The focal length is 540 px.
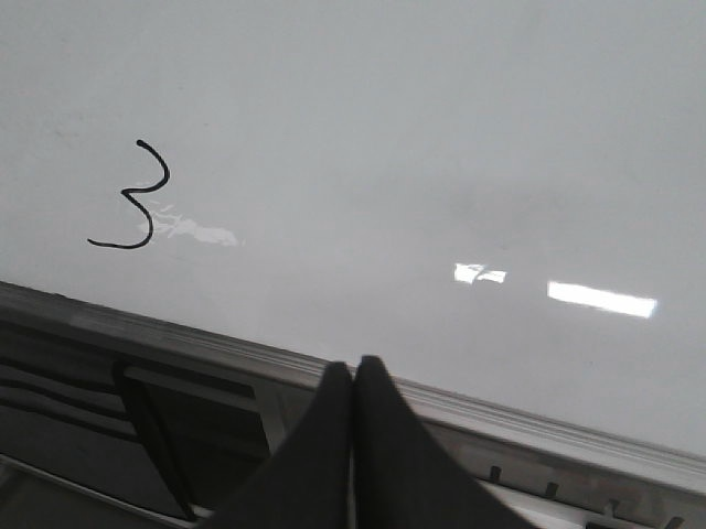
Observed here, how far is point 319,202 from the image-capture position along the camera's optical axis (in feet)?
1.07

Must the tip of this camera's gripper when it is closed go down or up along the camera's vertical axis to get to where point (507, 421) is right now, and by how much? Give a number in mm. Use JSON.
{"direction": "down", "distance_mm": 63}

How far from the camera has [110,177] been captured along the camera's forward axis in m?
0.37

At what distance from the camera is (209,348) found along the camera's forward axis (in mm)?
351

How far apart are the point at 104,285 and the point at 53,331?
0.06 meters

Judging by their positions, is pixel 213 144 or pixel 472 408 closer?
pixel 472 408

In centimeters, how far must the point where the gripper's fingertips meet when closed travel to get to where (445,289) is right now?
19.8

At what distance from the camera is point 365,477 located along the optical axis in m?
0.08

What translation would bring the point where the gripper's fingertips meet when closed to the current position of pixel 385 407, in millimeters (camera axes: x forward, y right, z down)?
(-25, 4, -6)

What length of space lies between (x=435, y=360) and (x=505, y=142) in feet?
0.42

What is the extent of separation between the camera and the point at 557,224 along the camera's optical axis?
0.29 m

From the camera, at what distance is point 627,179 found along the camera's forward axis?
0.28m

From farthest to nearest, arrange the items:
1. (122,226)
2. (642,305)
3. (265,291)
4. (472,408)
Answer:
(122,226) → (265,291) → (472,408) → (642,305)

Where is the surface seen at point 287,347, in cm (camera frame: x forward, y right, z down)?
(34.0, -4.4, 6.0)

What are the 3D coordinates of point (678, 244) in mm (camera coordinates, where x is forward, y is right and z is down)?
(274, 161, -4)

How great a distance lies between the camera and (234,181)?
0.34m

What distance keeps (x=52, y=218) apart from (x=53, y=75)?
3.94 inches

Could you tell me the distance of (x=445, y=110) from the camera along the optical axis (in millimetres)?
301

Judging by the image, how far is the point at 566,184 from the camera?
0.29 m

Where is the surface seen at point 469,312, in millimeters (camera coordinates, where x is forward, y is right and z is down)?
(306, 63, 34)

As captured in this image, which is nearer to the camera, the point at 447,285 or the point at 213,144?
the point at 447,285

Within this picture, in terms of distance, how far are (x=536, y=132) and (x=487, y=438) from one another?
17.1 cm

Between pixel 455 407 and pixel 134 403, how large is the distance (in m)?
0.33

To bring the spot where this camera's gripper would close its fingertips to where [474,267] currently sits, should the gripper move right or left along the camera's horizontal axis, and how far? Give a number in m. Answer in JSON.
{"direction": "right", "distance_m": 0.065}

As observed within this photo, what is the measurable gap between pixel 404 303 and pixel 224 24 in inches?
8.08

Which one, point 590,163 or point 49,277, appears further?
point 49,277

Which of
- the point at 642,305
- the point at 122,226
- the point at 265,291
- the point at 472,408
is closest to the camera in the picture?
the point at 642,305
